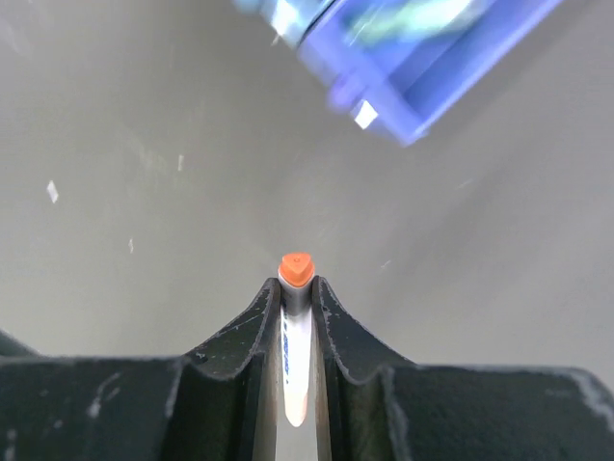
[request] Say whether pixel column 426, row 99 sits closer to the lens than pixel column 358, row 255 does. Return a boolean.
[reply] true
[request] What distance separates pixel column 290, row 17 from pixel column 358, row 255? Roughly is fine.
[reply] approx 17 cm
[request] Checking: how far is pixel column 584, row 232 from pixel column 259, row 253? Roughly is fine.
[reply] I get 26 cm.
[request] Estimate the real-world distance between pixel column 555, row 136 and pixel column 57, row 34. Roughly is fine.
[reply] My estimate is 34 cm.
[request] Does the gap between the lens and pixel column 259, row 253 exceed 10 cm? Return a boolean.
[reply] true
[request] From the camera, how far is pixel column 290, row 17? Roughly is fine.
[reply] 23 cm from the camera.
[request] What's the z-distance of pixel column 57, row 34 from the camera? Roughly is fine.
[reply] Roughly 23 cm from the viewpoint.
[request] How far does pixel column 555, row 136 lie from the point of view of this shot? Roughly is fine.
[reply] Pixel column 555, row 136 sits about 27 cm away.
